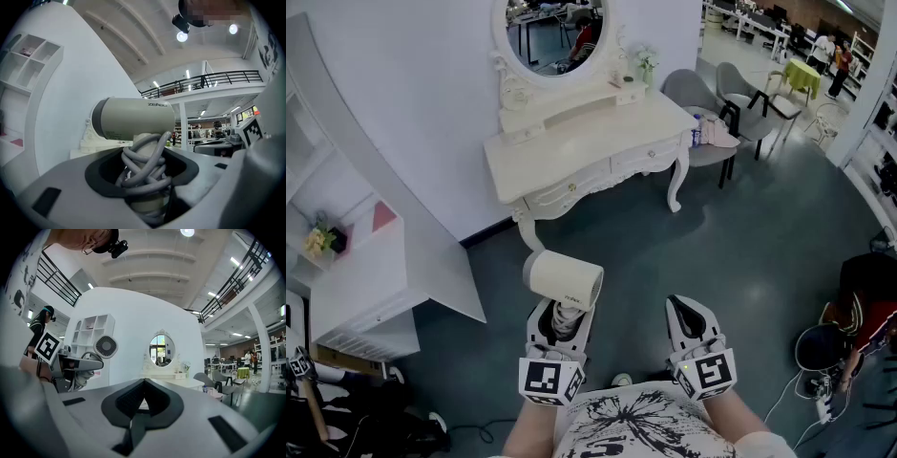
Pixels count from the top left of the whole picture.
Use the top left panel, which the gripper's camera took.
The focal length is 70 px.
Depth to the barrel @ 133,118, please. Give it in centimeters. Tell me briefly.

About 10 centimeters from the camera.

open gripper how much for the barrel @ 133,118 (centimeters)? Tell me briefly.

That'd be about 7 centimeters.

